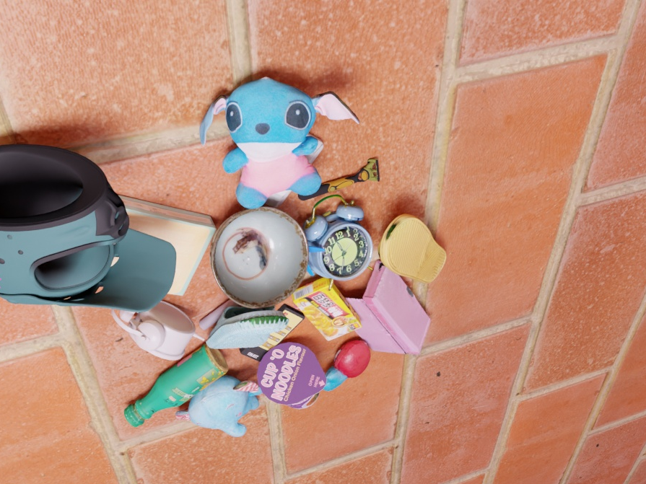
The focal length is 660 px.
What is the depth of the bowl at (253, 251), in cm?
106.1
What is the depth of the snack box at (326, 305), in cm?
123.0
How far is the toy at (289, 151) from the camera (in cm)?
95.0
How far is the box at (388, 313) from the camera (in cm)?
132.8
